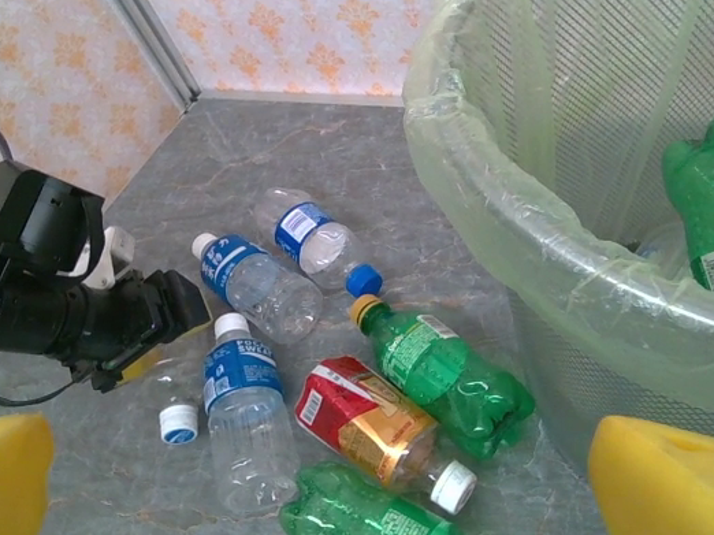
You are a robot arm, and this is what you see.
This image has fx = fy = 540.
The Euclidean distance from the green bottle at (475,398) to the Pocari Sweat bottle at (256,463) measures 17cm.
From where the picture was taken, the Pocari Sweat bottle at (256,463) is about 39cm away.
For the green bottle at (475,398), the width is 5cm.
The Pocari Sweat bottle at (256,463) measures 6cm across.
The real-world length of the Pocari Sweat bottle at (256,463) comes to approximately 16cm.
